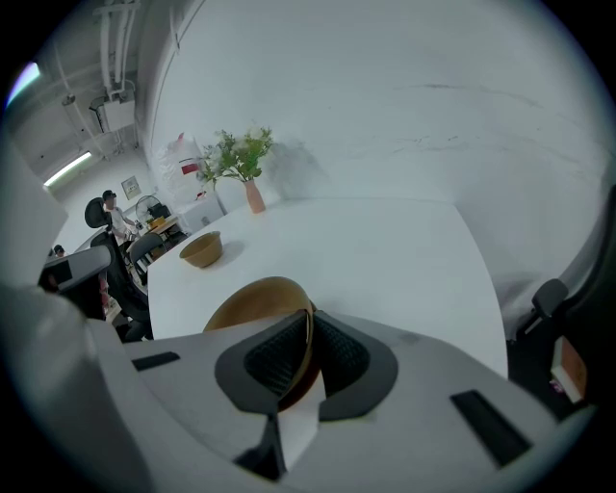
What's the depth to the spot at pixel (350, 123)?
(a) 90 mm (b) 339 mm (c) 175 mm (d) 658 mm
b

What's the depth to the spot at pixel (378, 230)?
(a) 289 mm (b) 155 mm
a

What's the depth to the spot at pixel (402, 290)?
(a) 110 mm (b) 169 mm (c) 72 mm (d) 47 mm
b

What's the depth to the spot at pixel (294, 170)?
(a) 1044 mm (b) 533 mm
b

What's the depth to the spot at pixel (220, 132)?
(a) 1770 mm (b) 635 mm (c) 1060 mm (d) 380 mm
d

What's the depth to the spot at pixel (302, 198)?
(a) 1254 mm (b) 268 mm (c) 124 mm (d) 580 mm
d

Calculate the distance from the spot at pixel (294, 170) to the spot at pixel (220, 132).
(a) 810 mm (b) 495 mm (c) 303 mm (d) 1324 mm
c

From this vantage point, how far off is the spot at pixel (196, 317)?
(a) 194 mm (b) 102 mm
a

